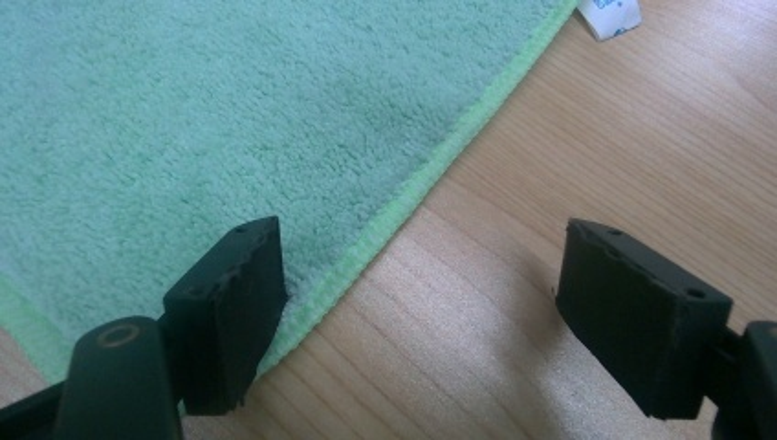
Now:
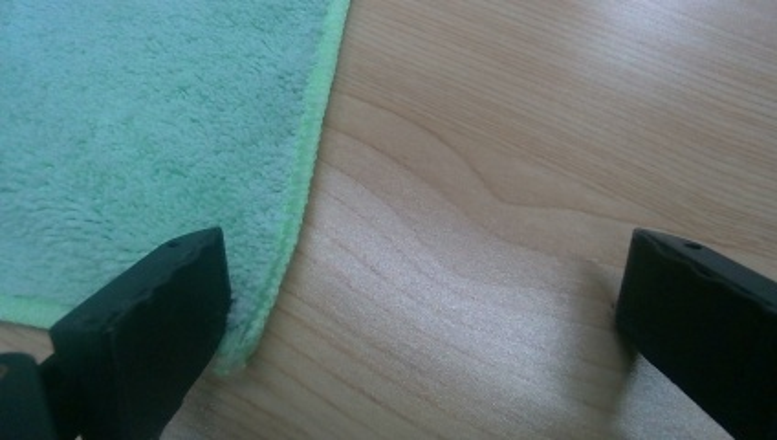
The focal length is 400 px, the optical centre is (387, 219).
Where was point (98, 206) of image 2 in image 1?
hidden
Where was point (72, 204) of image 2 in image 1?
hidden
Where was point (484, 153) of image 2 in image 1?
hidden
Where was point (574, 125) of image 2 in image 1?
[750, 298]
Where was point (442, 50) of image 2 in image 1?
[611, 176]
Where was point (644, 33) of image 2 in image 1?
out of view
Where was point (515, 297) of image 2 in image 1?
out of view
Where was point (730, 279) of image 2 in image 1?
on the gripper
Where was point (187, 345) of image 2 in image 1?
on the gripper
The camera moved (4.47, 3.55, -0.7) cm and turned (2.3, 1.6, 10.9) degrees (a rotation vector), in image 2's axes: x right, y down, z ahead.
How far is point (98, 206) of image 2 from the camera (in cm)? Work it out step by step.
Same point in image 1: hidden, so can't triangulate
Estimated depth ≈ 9.5 cm
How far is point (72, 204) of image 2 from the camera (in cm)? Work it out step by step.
Same point in image 1: hidden, so can't triangulate
Estimated depth ≈ 9.5 cm
